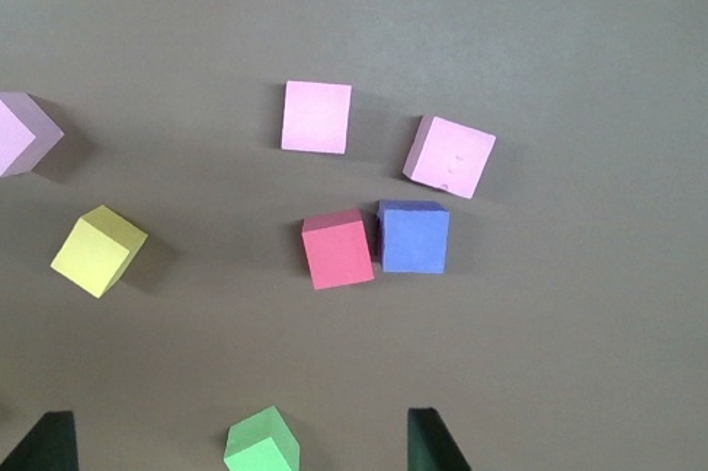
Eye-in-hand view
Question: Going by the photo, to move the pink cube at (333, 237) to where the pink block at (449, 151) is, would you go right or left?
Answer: right

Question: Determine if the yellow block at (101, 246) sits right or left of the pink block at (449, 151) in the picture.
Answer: left

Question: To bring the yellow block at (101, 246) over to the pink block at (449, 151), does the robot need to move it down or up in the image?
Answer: up

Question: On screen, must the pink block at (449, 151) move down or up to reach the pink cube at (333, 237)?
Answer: down

